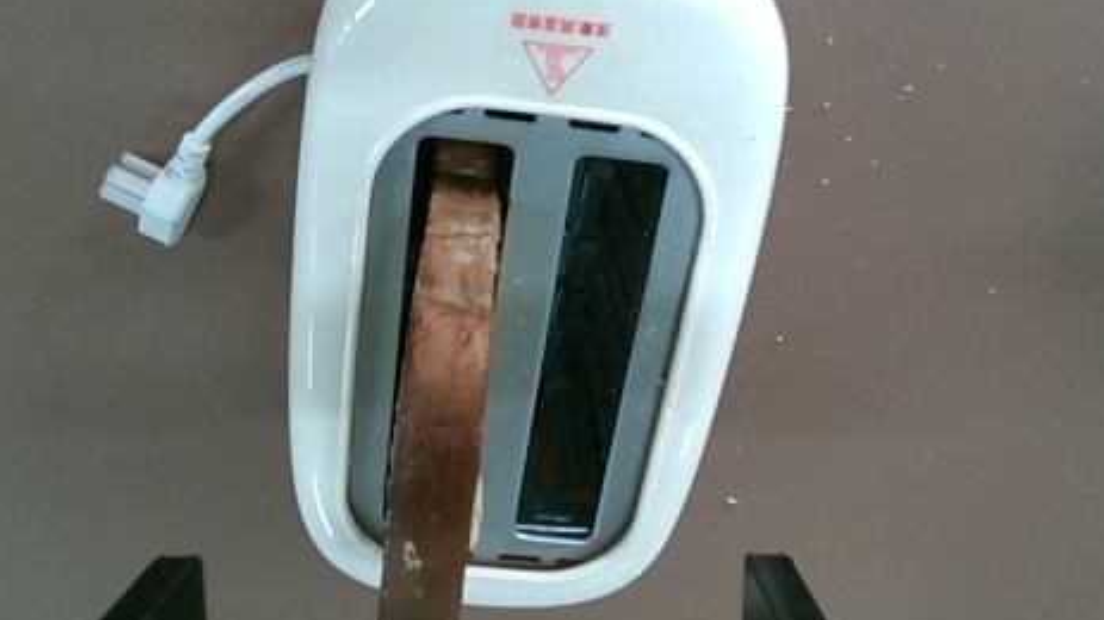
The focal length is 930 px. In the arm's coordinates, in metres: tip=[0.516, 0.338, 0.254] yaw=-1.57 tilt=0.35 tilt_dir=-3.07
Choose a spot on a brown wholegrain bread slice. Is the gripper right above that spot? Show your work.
Brown wholegrain bread slice: pixel (444, 370)
Spot straight below the gripper: (481, 463)
Gap right in the picture ≈ -0.007 m
Gap up in the picture ≈ 0.017 m
Picture right, in the arm's axes = (cos(yaw), sin(yaw)) = (cos(-1.57), sin(-1.57)) = (0.001, -1.000)
Picture up, in the arm's axes = (-sin(yaw), cos(yaw)) = (1.000, 0.001)
Move = gap right × picture right + gap up × picture up = -0.007 × (0.001, -1.000) + 0.017 × (1.000, 0.001) = (0.017, 0.007) m
Goal = tip + move = (0.516, 0.338) + (0.017, 0.007) = (0.533, 0.345) m
Distance to move = √(0.017² + 0.007²) = 0.018 m
Lined up (within 0.02 m)? 0.018 < 0.02, so yes
